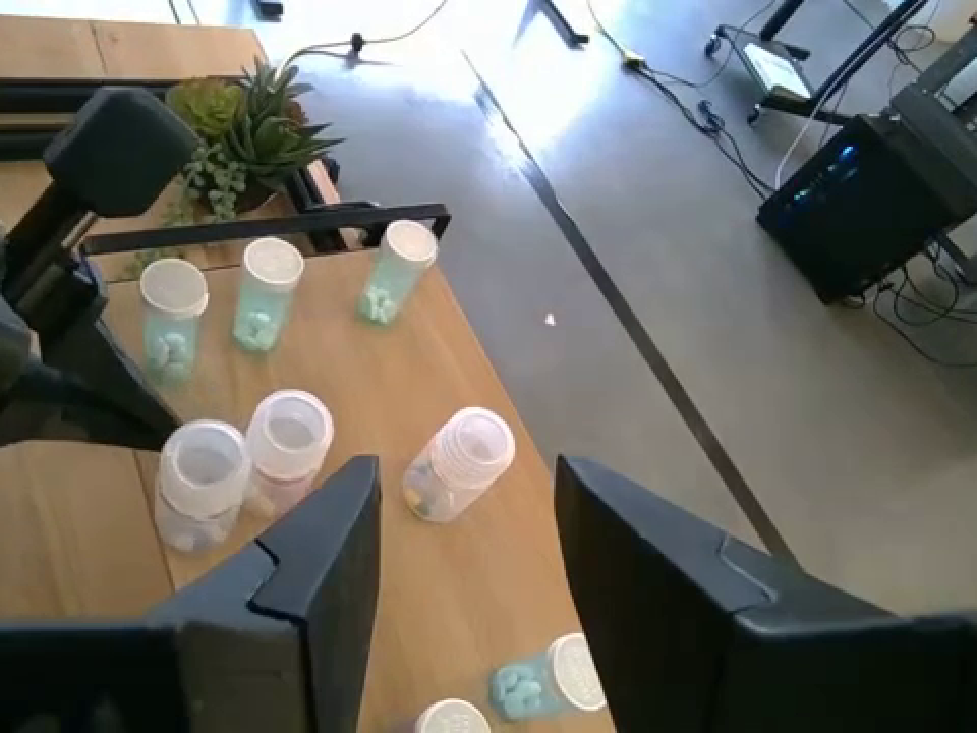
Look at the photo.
How far in the gripper's pointing direction does the plastic cup seen at (174, 286) lie beyond the fingertips in inches? No need to be exact. Return JSON.
Answer:
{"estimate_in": 7}
How far should you strafe to line up with the white cap seen at (577, 681) in inches? No need to be exact. Return JSON. Positive means right.
Answer:
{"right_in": 2}
Relative to my gripper, is the plastic cup seen at (174, 286) on the left or the right? Return JSON.
Answer:
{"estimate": "left"}
Give the vertical distance between the gripper's pointing direction and the white cap seen at (577, 681) in the hand-mounted camera view. (Unit: inches) No need to be exact. Return JSON. Count down as positive.
Answer:
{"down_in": 5}
Would the gripper still be short of the white bottle seen at (469, 455) after advancing 3 in in the direction it points? Return JSON.
Answer:
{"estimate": true}
